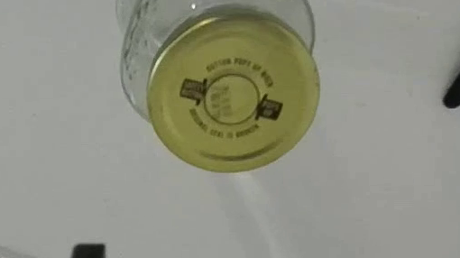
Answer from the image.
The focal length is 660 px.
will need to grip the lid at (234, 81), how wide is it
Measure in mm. 64
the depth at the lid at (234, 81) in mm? 243
